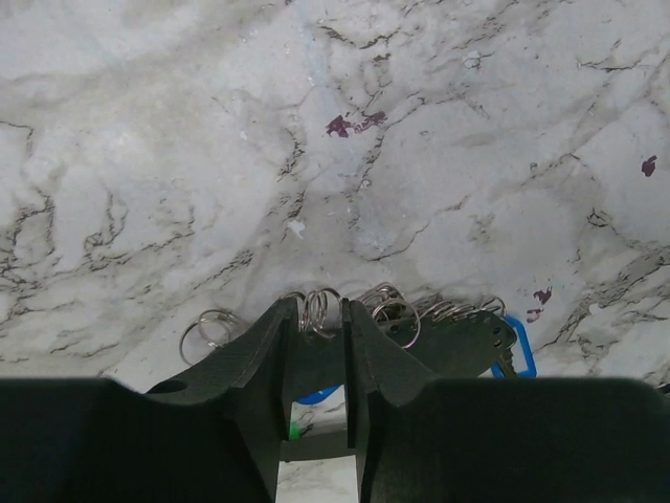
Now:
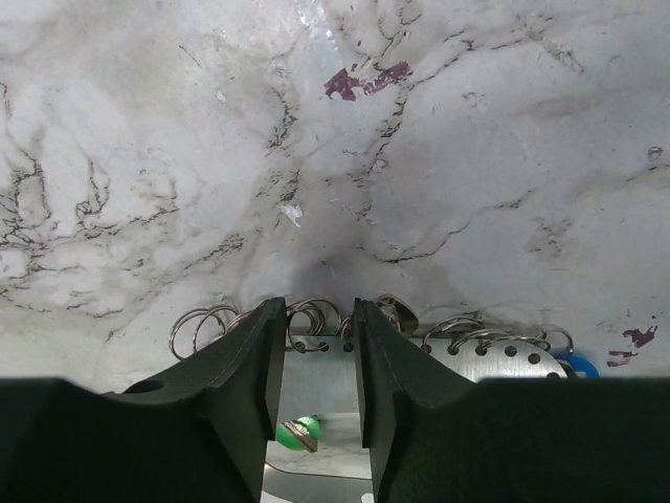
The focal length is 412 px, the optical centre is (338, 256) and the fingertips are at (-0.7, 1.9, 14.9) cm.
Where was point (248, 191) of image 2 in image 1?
[260, 211]
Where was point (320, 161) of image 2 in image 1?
[321, 184]
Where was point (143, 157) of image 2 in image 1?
[166, 188]
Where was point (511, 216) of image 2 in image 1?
[456, 215]
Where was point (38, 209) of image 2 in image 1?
[39, 245]
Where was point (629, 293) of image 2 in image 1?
[533, 264]
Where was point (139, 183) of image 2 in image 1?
[158, 212]
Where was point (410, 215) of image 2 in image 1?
[388, 221]
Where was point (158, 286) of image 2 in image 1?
[163, 311]
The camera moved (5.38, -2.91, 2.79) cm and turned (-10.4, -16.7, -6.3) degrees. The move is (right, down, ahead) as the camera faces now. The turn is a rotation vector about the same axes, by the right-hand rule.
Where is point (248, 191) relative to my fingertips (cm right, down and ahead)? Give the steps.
Same point in image 1: (260, 211)
Lens distortion: small
Without the rotation = (260, 211) rotated by (10.4, 16.7, 6.3) degrees = (390, 132)
Shift in x = 390 - 248 = 142 px
Pixels from centre = 390 - 338 = 52 px
Depth = (focal length * move right - pixels from centre * move ahead) / shift = (412 * 5.38 - 52 * 2.79) / 142 = (2216.56 - 145.08) / 142 = 2071.48 / 142 = 14.6 cm
Right of the camera = (x - centre x) * depth / focal length = (248 - 338) * 14.6 / 412 = -3.2 cm
Down from the camera = (y - centre y) * depth / focal length = (191 - 256) * 14.6 / 412 = -2.3 cm
From the fingertips = (right, down, depth) - fingertips = (-3.2, -2.3, 14.6) - (-0.7, 1.9, 14.9) = (-2.5, -4.2, -0.3) cm
If I closed now, would that point be between the fingertips? no
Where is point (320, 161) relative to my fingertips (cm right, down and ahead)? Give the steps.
Same point in image 1: (321, 184)
Lens distortion: small
Without the rotation = (321, 184) rotated by (10.4, 16.7, 6.3) degrees = (459, 104)
Shift in x = 459 - 320 = 139 px
Pixels from centre = 459 - 338 = 121 px
Depth = (focal length * move right - pixels from centre * move ahead) / shift = (412 * 5.38 - 121 * 2.79) / 139 = (2216.56 - 337.59) / 139 = 1878.97 / 139 = 13.5 cm
Right of the camera = (x - centre x) * depth / focal length = (320 - 338) * 13.5 / 412 = -0.6 cm
Down from the camera = (y - centre y) * depth / focal length = (161 - 256) * 13.5 / 412 = -3.1 cm
From the fingertips = (right, down, depth) - fingertips = (-0.6, -3.1, 13.5) - (-0.7, 1.9, 14.9) = (0.1, -5.0, -1.4) cm
If I closed now, would that point be between the fingertips? no
